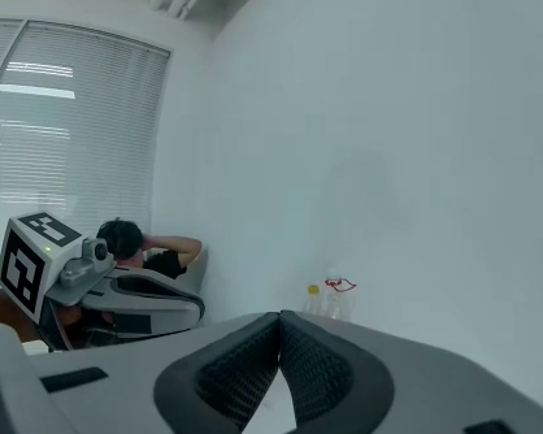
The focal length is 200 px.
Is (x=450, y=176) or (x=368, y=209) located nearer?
(x=450, y=176)

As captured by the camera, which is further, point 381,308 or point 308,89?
point 308,89

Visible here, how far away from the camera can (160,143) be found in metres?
1.166

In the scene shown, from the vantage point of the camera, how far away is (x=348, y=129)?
0.441 metres

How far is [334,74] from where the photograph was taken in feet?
1.504

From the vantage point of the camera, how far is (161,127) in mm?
1170

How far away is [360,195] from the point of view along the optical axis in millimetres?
428

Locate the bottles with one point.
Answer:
(326, 296)

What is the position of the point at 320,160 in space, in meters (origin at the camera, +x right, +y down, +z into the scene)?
(0.133, -0.155, 0.515)

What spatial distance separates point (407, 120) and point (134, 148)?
55.50 inches

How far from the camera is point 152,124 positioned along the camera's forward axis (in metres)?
1.145

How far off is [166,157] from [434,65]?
54.29 inches

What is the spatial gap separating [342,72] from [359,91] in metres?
0.091

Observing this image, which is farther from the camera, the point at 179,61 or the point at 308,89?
the point at 179,61

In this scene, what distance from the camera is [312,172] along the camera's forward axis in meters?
0.538

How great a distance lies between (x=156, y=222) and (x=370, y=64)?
1.309m

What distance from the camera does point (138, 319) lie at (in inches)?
5.22

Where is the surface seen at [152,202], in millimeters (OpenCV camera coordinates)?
(-753, -93, 1144)
